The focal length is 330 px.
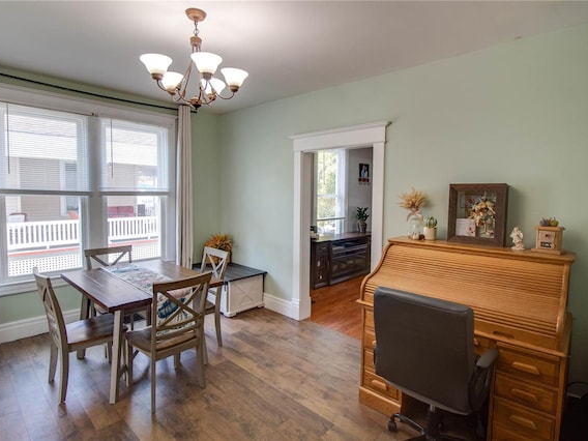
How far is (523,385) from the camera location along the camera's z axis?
1.76 meters

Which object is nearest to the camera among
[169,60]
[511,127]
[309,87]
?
[169,60]

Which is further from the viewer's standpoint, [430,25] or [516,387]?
[430,25]

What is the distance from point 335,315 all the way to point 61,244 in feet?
10.5

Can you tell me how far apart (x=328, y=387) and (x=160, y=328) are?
134cm

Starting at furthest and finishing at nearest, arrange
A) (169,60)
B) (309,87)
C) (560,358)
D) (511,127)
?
(309,87) → (511,127) → (169,60) → (560,358)

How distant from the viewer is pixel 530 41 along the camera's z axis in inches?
90.4

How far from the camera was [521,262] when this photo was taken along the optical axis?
2.02 meters

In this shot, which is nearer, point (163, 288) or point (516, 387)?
point (516, 387)

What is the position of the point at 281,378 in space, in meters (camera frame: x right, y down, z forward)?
(-0.10, 1.29, 2.70)

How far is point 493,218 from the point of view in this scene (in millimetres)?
2352

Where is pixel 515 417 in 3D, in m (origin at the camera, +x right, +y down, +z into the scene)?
(1.22, 1.08, 1.79)

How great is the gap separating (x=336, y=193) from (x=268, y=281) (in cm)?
253

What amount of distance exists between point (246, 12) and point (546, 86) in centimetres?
207

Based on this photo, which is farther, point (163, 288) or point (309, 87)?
point (309, 87)

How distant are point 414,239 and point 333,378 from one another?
131 centimetres

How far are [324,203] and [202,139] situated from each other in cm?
240

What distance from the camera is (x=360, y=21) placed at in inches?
83.8

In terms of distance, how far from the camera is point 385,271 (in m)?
2.47

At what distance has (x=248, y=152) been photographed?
14.6ft

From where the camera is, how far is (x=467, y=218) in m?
2.48

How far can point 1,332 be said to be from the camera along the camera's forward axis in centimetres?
326

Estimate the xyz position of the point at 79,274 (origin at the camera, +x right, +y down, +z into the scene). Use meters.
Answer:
(-1.93, 0.49, 2.99)
